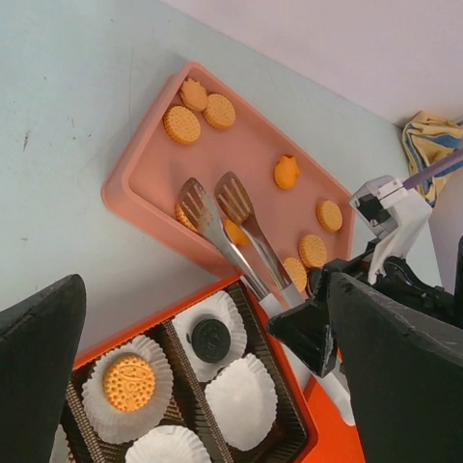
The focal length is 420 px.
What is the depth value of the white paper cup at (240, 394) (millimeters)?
457 mm
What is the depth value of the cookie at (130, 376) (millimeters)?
382 mm
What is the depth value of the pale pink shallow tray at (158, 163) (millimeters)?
471 mm
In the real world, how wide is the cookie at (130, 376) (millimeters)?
48 mm
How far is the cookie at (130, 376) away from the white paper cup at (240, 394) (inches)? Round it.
5 in
